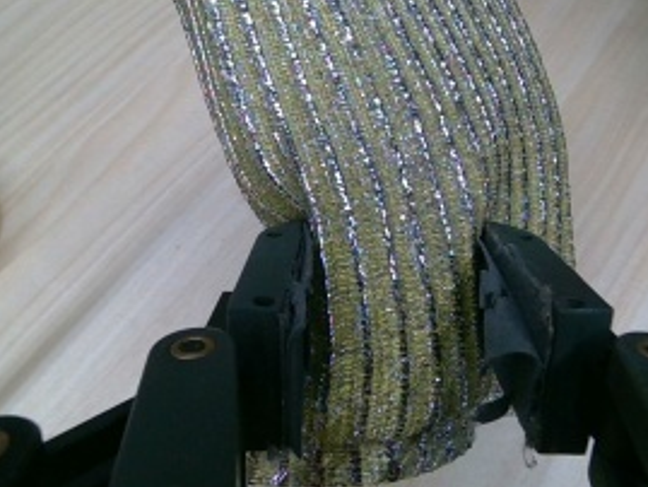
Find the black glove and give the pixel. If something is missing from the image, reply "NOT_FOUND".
NOT_FOUND
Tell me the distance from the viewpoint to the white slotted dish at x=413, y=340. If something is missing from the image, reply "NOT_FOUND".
NOT_FOUND
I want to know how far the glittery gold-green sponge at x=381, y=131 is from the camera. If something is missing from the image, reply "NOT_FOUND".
9.8 centimeters.
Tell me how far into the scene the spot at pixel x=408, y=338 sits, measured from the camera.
9.2 centimeters.
